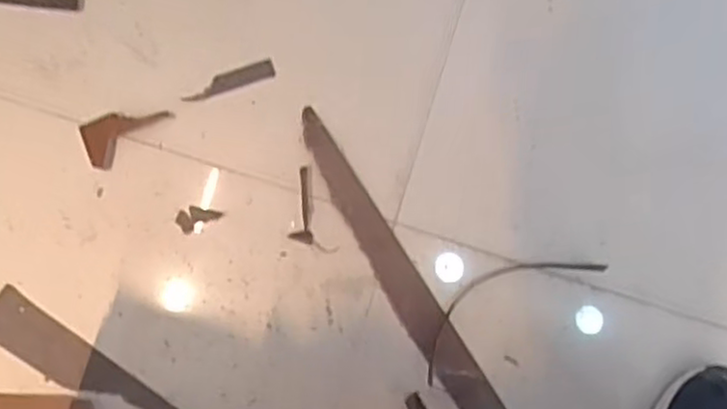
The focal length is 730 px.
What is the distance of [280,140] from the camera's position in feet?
2.307

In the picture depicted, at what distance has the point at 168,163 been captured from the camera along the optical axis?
2.285ft

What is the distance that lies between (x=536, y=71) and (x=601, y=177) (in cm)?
12.7

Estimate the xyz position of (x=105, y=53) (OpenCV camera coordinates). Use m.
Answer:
(-0.245, -0.143, 0.695)

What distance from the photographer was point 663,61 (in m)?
0.758

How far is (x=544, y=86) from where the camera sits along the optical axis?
72.8 centimetres

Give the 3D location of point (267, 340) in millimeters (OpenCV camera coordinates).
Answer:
(-92, 131, 704)

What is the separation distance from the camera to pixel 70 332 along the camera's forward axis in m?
0.685

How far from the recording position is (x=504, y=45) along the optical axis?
28.43 inches

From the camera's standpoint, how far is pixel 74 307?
689 millimetres

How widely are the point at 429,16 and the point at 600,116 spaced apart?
0.654 ft

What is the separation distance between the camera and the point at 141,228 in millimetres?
698

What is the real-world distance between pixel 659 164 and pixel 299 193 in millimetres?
371

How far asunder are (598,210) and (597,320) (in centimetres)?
11.0

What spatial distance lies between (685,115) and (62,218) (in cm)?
63.4

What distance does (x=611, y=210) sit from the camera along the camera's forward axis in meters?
0.740

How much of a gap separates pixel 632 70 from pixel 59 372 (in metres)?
0.638

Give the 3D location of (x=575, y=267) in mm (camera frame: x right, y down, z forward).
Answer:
(211, 63, 729)
